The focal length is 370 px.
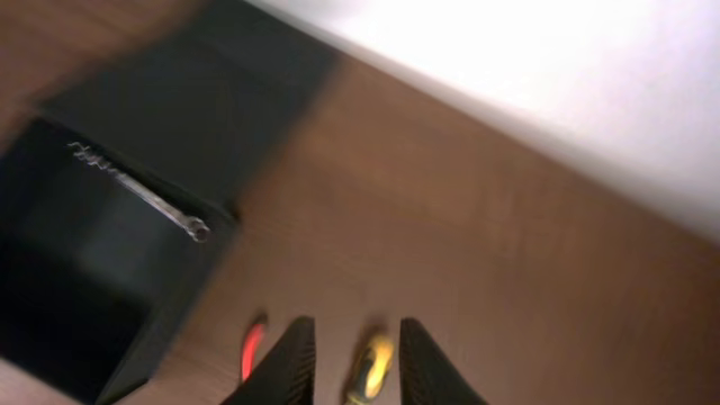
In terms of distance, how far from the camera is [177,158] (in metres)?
0.34

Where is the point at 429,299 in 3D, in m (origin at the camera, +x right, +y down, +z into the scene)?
(0.081, 0.110, 0.409)

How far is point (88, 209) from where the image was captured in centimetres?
38.7

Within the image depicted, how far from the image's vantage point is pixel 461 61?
386mm

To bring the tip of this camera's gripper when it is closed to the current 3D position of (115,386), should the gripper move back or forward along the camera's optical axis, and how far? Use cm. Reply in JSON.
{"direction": "forward", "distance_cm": 19.6}

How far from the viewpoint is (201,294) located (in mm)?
379

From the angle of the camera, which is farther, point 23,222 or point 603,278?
point 603,278

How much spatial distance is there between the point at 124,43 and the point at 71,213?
20.8 centimetres

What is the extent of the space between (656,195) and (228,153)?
0.50 metres

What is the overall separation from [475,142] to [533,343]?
24.5cm

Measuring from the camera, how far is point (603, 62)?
309 millimetres

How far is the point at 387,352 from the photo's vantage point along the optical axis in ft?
1.23

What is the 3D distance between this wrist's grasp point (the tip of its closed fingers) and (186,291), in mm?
288

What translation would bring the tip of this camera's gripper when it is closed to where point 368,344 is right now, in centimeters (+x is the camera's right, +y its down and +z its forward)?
(1.3, 11.9, 29.7)

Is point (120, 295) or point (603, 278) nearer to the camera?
point (120, 295)

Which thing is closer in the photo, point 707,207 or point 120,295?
point 120,295

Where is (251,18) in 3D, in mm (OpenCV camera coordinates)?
(-132, -229, 454)

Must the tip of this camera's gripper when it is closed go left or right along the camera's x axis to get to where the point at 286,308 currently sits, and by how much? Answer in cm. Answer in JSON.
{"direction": "left", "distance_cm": 7.5}

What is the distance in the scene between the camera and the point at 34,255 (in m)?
0.37

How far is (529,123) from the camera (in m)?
0.43

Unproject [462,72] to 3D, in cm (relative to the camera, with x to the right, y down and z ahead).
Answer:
(11.7, -14.2, 40.0)

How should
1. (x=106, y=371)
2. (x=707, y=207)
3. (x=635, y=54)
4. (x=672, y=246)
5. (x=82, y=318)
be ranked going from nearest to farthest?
1. (x=635, y=54)
2. (x=106, y=371)
3. (x=82, y=318)
4. (x=707, y=207)
5. (x=672, y=246)

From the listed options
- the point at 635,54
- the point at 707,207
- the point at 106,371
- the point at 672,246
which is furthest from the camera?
the point at 672,246

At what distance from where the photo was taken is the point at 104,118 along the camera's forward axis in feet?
1.10

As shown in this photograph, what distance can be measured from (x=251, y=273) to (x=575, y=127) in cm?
38.9

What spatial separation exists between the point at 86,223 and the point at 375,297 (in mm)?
319

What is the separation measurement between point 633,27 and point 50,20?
1.955 ft
